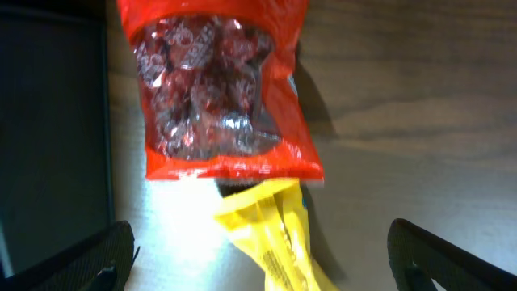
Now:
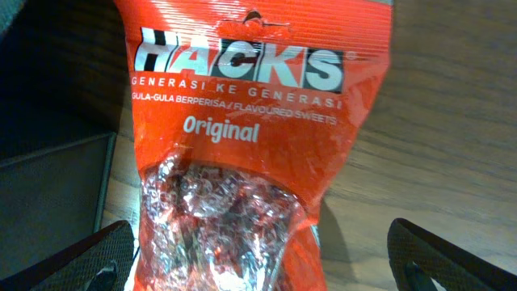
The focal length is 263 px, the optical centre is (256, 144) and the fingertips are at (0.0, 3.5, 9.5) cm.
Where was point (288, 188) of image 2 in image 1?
[258, 24]
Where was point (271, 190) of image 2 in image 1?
[244, 29]
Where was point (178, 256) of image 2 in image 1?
[176, 112]
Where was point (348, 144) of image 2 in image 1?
out of view
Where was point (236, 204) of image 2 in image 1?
[216, 50]
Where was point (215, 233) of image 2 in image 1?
[204, 87]
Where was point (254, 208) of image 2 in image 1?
[232, 50]
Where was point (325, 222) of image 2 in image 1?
[302, 82]
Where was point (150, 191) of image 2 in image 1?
[143, 59]
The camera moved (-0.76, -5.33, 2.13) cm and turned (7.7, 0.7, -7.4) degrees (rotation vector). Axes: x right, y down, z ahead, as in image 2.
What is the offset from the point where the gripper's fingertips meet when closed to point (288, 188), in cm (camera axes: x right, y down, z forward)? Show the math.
In image 1: (258, 24)
Lens distortion: small
With the camera's turn undone = (258, 24) rotated by (-7.7, -0.7, 7.4) degrees = (267, 65)
Shift in y = 65 - 188 = -123 px
Pixels from centre = 65 - 144 = -79 px
Depth = (focal length · move down - pixels from centre · move ahead) / shift = (263 · (-5.33) - (-79) · 2.13) / (-123) = (-1401.79 - (-168.27)) / (-123) = -1233.52 / (-123) = 10.0 cm
Right of the camera = (x - centre x) · depth / focal length = (288 - 256) · 10.0 / 263 = 1.2 cm
Down from the camera = (y - centre y) · depth / focal length = (188 - 144) · 10.0 / 263 = 1.7 cm
From the fingertips = (right, down, depth) - fingertips = (1.2, 1.7, 10.0) - (0.0, 3.5, 9.5) = (1.2, -1.8, 0.5) cm
Would the fingertips close on that exact spot? maybe
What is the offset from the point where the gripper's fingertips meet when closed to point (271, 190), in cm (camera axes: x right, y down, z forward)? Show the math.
In image 1: (244, 29)
Lens distortion: small
With the camera's turn undone = (244, 29) rotated by (-7.7, -0.7, 7.4) degrees = (253, 68)
Shift in y = 68 - 190 = -122 px
Pixels from centre = 68 - 144 = -76 px
Depth = (focal length · move down - pixels from centre · move ahead) / shift = (263 · (-5.33) - (-76) · 2.13) / (-122) = (-1401.79 - (-161.88)) / (-122) = -1239.91 / (-122) = 10.2 cm
Right of the camera = (x - centre x) · depth / focal length = (271 - 256) · 10.2 / 263 = 0.6 cm
Down from the camera = (y - centre y) · depth / focal length = (190 - 144) · 10.2 / 263 = 1.8 cm
From the fingertips = (right, down, depth) - fingertips = (0.6, 1.8, 10.2) - (0.0, 3.5, 9.5) = (0.6, -1.7, 0.7) cm
Would the fingertips close on that exact spot? maybe
